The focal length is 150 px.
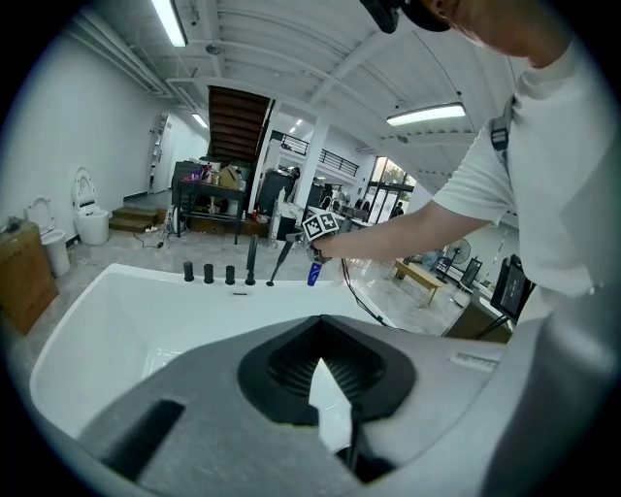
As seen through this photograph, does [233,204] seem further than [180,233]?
Yes

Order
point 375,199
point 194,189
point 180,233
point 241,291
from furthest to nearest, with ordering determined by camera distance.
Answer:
point 375,199, point 180,233, point 194,189, point 241,291

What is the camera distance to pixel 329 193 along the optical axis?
3600mm

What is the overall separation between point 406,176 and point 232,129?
18.681 ft

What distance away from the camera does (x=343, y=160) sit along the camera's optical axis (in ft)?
17.174

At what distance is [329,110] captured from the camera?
89.96 inches

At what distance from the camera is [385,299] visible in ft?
6.748

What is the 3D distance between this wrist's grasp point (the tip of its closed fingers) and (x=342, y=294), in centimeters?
81.6

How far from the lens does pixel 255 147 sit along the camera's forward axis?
3.399m

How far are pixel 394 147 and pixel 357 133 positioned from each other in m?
0.931

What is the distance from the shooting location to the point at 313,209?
3091 mm

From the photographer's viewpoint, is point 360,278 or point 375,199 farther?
point 375,199

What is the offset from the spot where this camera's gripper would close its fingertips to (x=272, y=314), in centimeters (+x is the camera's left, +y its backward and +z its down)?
(19.6, -48.4, 24.8)

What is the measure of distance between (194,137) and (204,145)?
95.7 cm

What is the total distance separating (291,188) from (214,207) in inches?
59.35

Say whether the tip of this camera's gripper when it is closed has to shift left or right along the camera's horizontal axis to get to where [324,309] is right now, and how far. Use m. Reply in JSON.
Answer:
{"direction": "right", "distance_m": 0.040}

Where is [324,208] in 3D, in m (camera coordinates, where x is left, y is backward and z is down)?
(-0.227, -3.480, -0.898)

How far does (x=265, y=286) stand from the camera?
2.380ft

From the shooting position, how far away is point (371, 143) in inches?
115.27

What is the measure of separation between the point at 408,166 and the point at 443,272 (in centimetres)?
366.7

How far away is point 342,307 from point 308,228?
1.724ft

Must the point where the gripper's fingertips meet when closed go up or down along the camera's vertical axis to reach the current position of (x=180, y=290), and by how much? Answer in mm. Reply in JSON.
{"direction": "down", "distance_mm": 147}

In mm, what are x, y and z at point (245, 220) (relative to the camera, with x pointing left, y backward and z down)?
(1322, -2591, -461)

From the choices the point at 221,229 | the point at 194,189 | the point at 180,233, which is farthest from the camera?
the point at 221,229

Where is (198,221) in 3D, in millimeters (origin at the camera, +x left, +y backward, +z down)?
(2100, -2217, -422)

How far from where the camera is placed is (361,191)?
5.650 metres

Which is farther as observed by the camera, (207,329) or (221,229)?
(221,229)
